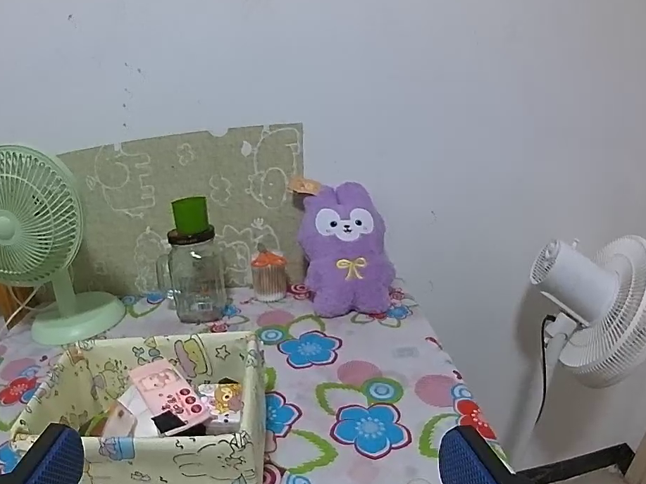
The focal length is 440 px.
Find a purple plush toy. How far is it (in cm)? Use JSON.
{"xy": [351, 272], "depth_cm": 63.2}
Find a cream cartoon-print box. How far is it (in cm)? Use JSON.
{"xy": [175, 479], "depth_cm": 30.3}
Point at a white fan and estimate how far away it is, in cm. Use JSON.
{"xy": [613, 297], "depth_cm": 55.9}
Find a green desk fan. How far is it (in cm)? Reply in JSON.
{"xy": [15, 208], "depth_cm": 51.4}
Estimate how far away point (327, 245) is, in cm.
65.0
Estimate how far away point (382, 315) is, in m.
0.641
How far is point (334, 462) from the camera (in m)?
0.382
